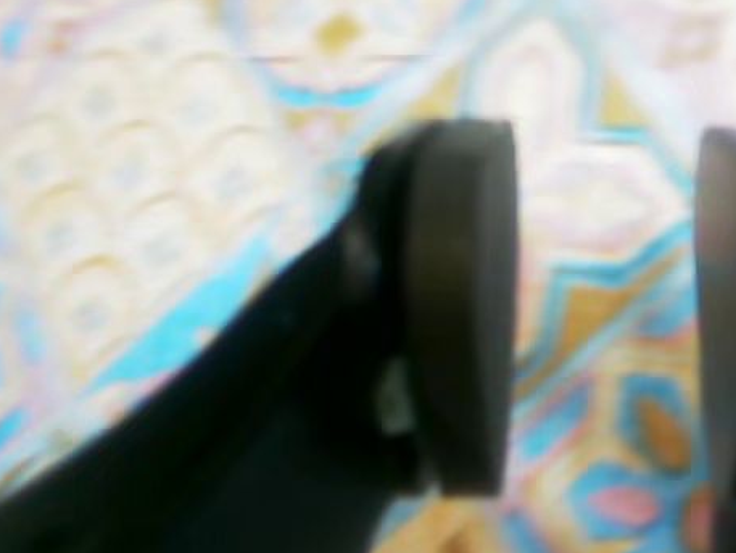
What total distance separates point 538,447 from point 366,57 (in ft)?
0.37

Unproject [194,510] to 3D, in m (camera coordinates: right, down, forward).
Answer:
(-0.011, 0.016, 0.067)

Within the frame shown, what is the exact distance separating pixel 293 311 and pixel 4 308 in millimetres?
226

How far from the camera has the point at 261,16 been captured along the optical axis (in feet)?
0.85

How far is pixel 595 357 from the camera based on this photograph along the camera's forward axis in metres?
0.19

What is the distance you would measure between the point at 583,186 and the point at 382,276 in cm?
12.0

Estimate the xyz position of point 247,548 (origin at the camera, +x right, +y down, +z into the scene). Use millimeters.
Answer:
(-9, 21, 75)

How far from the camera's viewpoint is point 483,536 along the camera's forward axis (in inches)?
7.84

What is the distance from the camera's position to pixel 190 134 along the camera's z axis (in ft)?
0.87

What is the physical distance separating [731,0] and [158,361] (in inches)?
6.87

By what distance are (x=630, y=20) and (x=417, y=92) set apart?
0.06 meters

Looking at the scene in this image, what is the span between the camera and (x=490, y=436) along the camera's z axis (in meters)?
0.10

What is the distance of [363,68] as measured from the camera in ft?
0.78

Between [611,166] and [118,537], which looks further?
[611,166]

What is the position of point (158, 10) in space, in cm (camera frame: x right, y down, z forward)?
(-5.9, -7.9, 28.1)

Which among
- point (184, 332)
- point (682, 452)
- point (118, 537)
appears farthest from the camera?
point (184, 332)

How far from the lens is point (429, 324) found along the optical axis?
0.09 m

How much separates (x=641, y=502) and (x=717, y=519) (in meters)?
0.02

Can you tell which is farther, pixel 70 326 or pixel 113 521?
pixel 70 326

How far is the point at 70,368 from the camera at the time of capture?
274mm

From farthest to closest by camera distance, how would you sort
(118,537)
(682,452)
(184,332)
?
(184,332)
(682,452)
(118,537)

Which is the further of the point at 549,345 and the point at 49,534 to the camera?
the point at 549,345

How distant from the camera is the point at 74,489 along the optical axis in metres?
0.07
